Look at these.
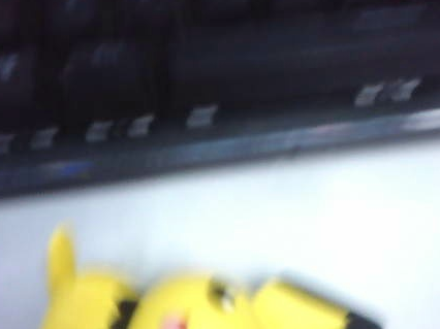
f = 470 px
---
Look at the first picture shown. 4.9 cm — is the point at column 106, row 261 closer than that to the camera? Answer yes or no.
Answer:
No.
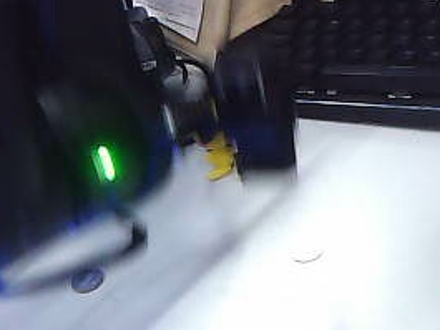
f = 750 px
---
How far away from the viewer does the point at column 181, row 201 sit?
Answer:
Approximately 49.3 cm.
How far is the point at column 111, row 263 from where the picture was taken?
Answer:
Approximately 45.9 cm.
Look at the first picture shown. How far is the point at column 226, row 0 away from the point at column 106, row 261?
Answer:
Approximately 7.3 cm.
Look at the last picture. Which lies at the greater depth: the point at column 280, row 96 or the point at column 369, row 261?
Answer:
The point at column 369, row 261.
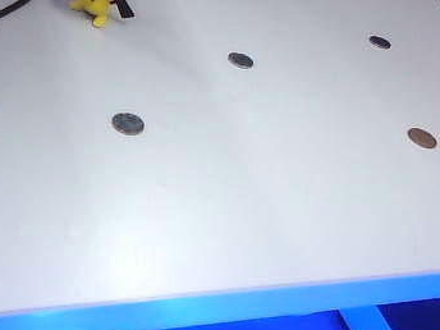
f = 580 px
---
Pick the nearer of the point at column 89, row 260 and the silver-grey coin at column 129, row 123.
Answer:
The point at column 89, row 260.
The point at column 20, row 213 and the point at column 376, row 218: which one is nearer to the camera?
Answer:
The point at column 20, row 213.
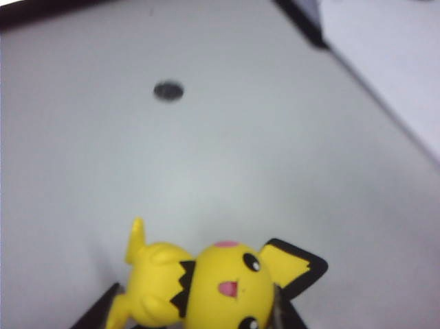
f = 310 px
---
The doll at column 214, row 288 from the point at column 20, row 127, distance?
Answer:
Approximately 14.9 cm.
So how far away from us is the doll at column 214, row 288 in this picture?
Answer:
Approximately 8.5 cm.
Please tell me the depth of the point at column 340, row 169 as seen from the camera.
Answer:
Approximately 18.2 cm.
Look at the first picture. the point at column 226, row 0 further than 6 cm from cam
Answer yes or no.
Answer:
Yes.
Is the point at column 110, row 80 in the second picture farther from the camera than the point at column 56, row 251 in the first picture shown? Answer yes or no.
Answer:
Yes.
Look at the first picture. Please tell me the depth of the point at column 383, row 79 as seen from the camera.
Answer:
Approximately 12.1 cm.
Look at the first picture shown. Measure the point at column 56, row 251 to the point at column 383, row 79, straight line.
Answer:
Approximately 9.2 cm.
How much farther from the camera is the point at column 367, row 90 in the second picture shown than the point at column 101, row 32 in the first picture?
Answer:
39.0 cm.
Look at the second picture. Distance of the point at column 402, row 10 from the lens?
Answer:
Approximately 54.3 cm.
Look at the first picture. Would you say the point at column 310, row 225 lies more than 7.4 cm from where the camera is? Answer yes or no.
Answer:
Yes.
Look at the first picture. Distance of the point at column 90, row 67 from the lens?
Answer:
Approximately 10.9 cm.
